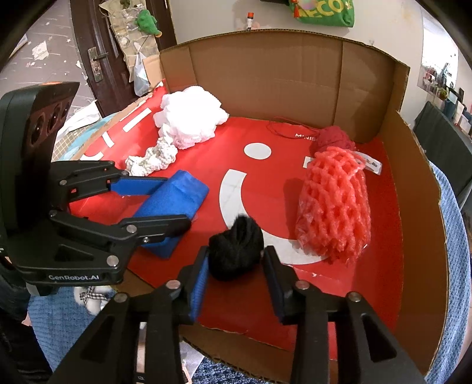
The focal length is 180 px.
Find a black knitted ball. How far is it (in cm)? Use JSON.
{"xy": [235, 250], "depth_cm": 10.3}
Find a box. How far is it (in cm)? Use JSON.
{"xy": [312, 79], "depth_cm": 16.7}
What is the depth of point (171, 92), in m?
0.264
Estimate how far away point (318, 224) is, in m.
0.102
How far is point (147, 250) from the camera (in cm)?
13.7
